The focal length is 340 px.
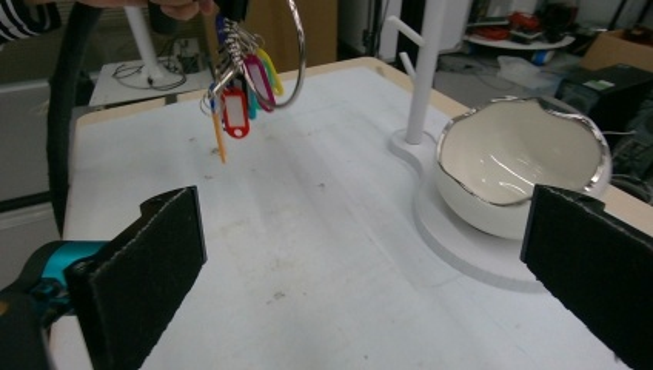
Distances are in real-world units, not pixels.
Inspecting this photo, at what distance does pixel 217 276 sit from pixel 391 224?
0.172 m

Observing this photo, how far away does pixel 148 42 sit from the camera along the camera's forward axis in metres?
2.633

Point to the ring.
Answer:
(298, 53)

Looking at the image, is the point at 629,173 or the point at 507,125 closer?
the point at 507,125

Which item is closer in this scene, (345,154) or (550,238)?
(550,238)

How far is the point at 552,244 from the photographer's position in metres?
0.081

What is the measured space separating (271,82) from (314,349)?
202mm

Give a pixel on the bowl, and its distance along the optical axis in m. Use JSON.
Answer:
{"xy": [516, 165], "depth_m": 0.327}

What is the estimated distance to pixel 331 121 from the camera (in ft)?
1.682

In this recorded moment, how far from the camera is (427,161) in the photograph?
0.397m

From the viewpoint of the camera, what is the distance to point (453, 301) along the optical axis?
267 mm

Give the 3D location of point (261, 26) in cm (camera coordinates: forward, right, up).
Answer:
(159.9, -30.9, 76.3)

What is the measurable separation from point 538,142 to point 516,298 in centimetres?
14.3

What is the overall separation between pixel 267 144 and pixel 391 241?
0.763ft

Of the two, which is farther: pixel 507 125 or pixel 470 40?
pixel 470 40

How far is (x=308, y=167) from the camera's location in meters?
0.416

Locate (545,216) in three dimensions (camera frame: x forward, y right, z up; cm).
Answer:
(8.3, 5.5, -0.8)

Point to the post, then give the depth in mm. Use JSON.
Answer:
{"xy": [425, 70], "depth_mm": 366}

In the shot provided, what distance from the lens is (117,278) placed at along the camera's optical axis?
58 mm

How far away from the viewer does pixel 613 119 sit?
1.372 metres
